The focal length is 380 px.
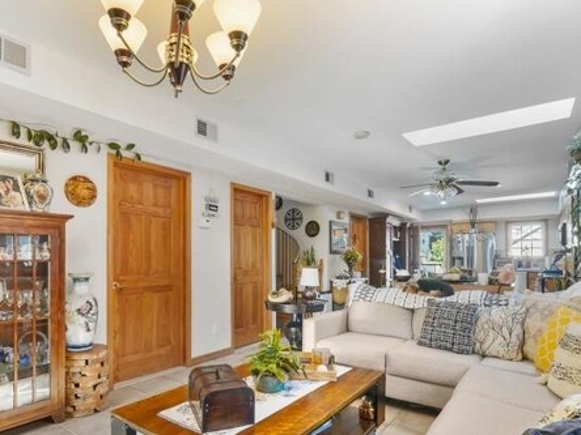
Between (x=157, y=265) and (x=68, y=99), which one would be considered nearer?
(x=68, y=99)

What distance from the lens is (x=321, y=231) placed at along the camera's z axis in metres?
6.94

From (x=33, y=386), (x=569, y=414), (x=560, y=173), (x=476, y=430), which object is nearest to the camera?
(x=569, y=414)

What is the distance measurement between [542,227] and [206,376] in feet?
34.2

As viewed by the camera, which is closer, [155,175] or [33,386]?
[33,386]

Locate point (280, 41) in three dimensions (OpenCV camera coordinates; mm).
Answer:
(-66, -1067, 2324)

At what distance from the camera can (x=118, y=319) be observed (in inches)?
133

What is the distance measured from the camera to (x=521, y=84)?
303 centimetres

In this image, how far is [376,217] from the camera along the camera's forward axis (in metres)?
8.66

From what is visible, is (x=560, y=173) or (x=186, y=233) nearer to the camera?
(x=186, y=233)

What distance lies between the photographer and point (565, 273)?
17.0 feet

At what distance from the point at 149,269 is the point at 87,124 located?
1.51 metres

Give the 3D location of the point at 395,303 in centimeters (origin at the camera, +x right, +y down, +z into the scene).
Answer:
(96, 80, 351)

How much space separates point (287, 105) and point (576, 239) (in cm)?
317

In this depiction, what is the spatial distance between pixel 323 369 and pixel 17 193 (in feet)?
7.75

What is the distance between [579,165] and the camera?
3717mm

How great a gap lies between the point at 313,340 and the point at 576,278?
2921 millimetres

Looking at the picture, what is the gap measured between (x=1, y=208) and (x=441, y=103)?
3427 mm

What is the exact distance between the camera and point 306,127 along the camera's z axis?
389cm

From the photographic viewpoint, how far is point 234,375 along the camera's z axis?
1.70 m

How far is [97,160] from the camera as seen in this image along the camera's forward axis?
323 centimetres

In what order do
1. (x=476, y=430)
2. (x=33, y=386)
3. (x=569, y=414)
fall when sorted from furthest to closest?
(x=33, y=386) → (x=476, y=430) → (x=569, y=414)

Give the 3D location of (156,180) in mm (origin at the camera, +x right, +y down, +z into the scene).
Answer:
(-1391, -374, 3848)
